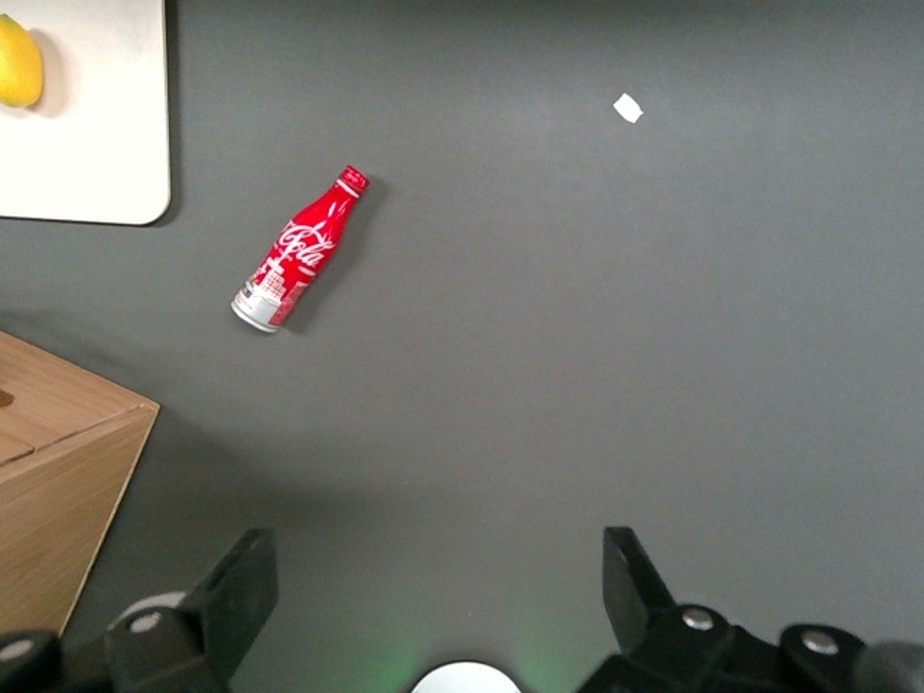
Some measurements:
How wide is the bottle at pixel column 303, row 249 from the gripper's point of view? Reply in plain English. I'd put it at 5.1 cm.
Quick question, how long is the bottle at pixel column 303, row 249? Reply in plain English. 18.7 cm or so.
